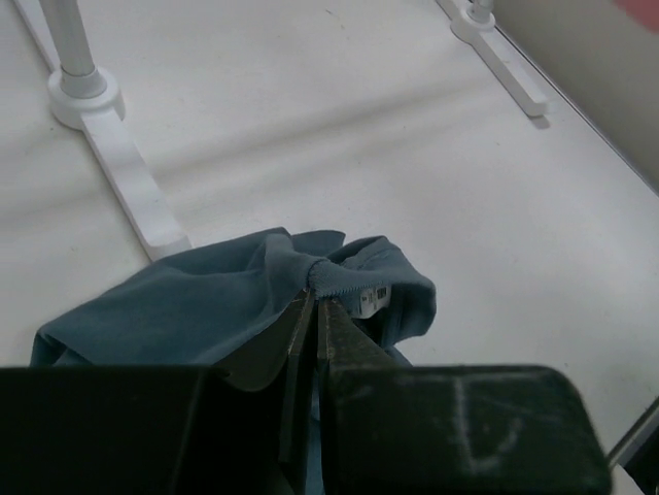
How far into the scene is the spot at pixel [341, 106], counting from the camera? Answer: 18.1in
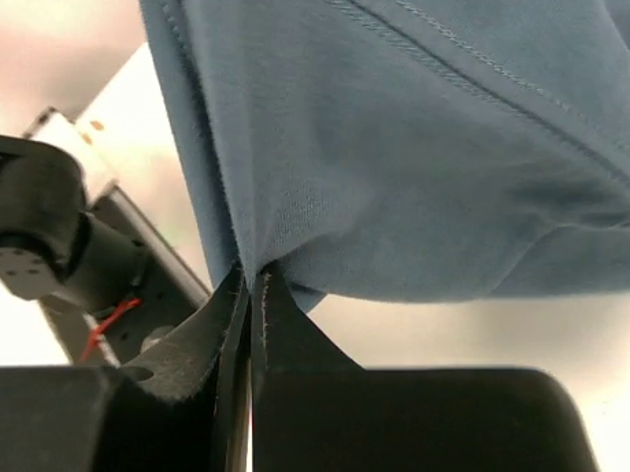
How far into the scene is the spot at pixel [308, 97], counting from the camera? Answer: 4.7in
